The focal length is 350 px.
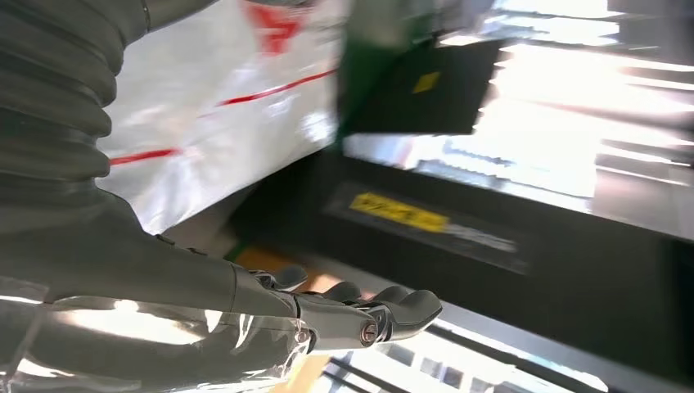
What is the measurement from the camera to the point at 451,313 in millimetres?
304

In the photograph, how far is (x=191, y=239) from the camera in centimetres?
33.3
